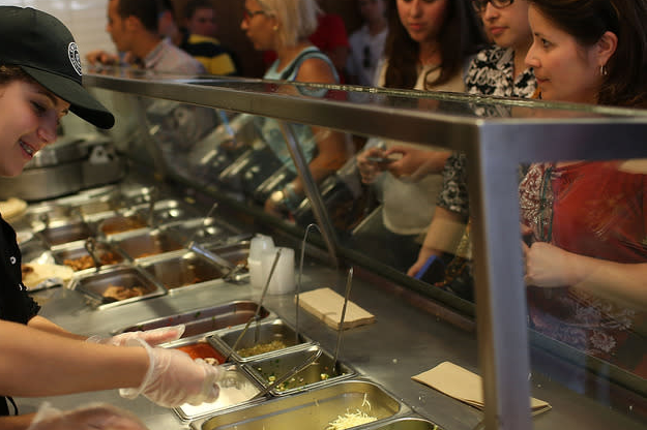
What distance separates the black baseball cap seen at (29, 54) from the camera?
Roughly 1.44 m
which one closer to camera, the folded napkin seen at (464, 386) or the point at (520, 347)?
The point at (520, 347)
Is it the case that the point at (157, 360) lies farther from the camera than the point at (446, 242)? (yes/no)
No
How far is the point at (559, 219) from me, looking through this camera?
Roughly 1.62 m
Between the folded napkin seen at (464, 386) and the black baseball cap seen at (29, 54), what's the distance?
Roughly 0.89 m
